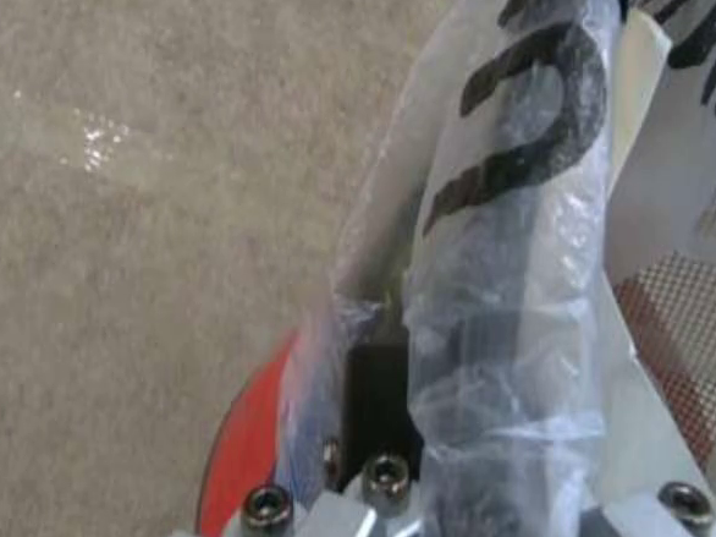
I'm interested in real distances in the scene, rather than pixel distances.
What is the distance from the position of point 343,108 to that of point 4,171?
281 mm

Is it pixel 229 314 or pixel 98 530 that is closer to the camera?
pixel 98 530

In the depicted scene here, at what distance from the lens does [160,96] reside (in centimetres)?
52.2

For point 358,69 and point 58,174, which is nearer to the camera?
point 58,174

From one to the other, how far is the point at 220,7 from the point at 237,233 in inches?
7.28

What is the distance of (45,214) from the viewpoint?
454 mm

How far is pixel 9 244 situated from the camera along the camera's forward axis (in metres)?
0.44

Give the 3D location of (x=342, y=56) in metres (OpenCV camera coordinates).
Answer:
(-0.015, -0.153, 0.597)

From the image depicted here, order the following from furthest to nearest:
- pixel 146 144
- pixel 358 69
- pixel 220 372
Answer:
pixel 358 69 → pixel 146 144 → pixel 220 372

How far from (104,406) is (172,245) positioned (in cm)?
10.8

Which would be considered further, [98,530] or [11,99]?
[11,99]

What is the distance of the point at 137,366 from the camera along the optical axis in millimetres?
427

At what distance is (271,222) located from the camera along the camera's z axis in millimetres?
503

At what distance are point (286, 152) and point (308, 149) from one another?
0.02m

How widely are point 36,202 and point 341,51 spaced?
29.1 centimetres

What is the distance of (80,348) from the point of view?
42.2 cm

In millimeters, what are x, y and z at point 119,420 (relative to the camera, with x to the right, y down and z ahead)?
(-164, 78, 410)

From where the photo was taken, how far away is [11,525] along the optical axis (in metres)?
0.37

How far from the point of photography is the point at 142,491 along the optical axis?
0.40 meters

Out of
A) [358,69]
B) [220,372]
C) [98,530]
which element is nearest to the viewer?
[98,530]

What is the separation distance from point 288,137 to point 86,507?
28.1cm

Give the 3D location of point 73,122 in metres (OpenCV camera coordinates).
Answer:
(-0.226, -0.086, 0.489)

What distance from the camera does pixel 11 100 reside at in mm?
482
